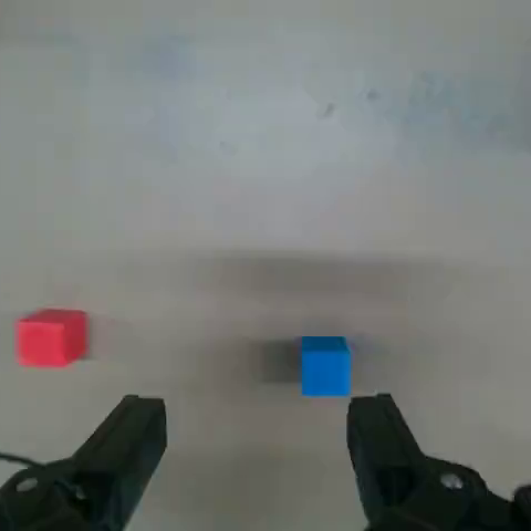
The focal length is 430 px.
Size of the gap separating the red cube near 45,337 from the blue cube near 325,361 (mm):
170 millimetres
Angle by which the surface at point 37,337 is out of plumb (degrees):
89 deg
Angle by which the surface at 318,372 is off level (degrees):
6 deg
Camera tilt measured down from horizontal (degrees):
80 deg
